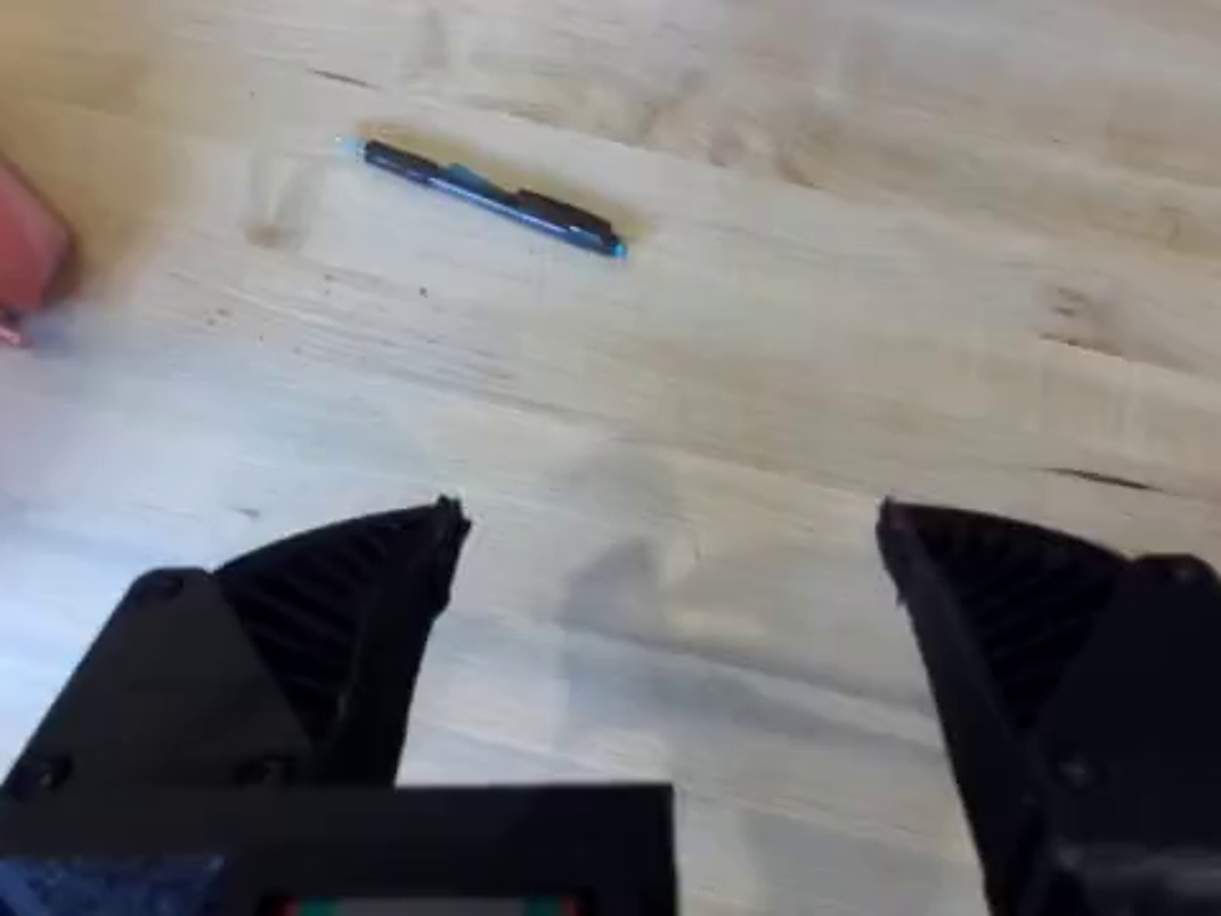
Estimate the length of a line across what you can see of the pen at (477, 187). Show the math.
Actual span ≈ 13.8 cm
Opposite edges: (356, 139), (623, 245)
Span in pixels = √((623 − 356)² + (245 − 139)²) = 287 px
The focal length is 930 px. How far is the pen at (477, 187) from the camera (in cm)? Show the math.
Depth = focal length × actual span / span in pixels = 930 × 13.8 / 287 = 44.7 cm
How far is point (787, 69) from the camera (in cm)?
45.0
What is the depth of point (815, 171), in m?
0.45
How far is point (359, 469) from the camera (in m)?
0.43
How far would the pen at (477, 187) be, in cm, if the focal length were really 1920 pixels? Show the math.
Depth = focal length × actual span / span in pixels = 1920 × 13.8 / 287 = 92.3 cm
